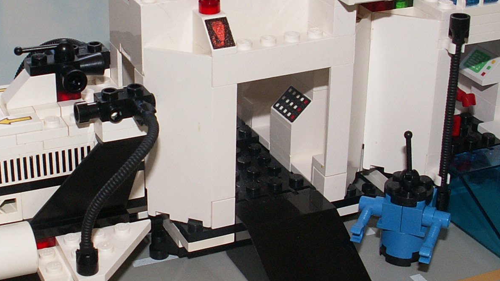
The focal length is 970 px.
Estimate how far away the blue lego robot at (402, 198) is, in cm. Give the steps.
Edge pixels: (411, 132), (350, 240)
Real size ≈ 4.0 cm
Size in the image = √((411 - 350)² + (240 - 132)²) = 124 px
Depth = focal length × real size / size in the image = 970 × 4.0 / 124 = 31.3 cm
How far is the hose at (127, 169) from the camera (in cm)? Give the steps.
Edge pixels: (153, 104), (78, 273)
Real size ≈ 5.5 cm
Size in the image = √((153 - 78)² + (273 - 104)²) = 185 px
Depth = focal length × real size / size in the image = 970 × 5.5 / 185 = 28.8 cm
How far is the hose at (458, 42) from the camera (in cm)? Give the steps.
Edge pixels: (460, 12), (439, 210)
Real size ≈ 6.7 cm
Size in the image = √((460 - 439)² + (210 - 12)²) = 199 px
Depth = focal length × real size / size in the image = 970 × 6.7 / 199 = 32.7 cm
